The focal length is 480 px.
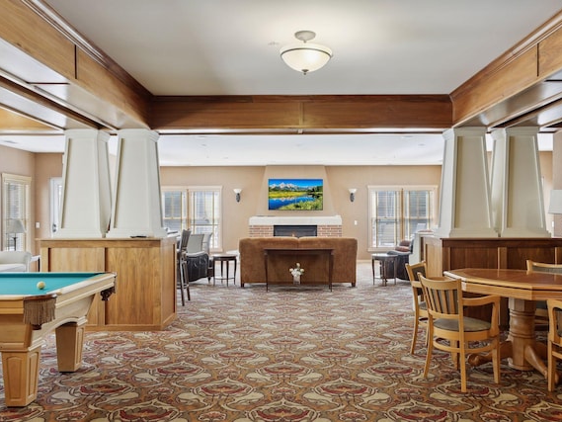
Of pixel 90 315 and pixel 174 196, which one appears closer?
pixel 90 315

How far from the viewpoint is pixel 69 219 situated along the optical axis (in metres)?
6.13

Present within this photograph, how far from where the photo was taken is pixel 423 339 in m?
5.36

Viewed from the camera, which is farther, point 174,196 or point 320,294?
point 174,196

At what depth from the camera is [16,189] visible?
1110 centimetres

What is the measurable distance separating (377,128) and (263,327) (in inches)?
115

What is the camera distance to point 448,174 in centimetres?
622

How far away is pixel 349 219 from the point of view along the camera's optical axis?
1401 centimetres

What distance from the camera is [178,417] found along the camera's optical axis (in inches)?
130

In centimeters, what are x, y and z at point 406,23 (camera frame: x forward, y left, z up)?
(382, -100, 150)

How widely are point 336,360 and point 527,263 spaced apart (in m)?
2.29

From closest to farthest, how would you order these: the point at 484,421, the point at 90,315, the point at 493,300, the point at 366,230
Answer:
the point at 484,421 < the point at 493,300 < the point at 90,315 < the point at 366,230

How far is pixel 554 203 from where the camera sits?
20.7ft

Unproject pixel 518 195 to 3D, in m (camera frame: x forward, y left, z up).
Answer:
(6.19, -3.06, 0.20)

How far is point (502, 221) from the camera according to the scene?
6169 millimetres

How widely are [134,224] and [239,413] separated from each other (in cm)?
340

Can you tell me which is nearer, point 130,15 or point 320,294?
point 130,15

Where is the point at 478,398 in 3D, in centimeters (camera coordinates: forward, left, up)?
(361, -149, -141)

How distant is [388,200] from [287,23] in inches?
422

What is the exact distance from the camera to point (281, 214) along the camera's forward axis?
13742 millimetres

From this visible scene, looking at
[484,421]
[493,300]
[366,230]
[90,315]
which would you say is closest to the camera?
[484,421]

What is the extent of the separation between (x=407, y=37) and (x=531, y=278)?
7.89 feet

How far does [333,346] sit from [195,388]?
1.77 m
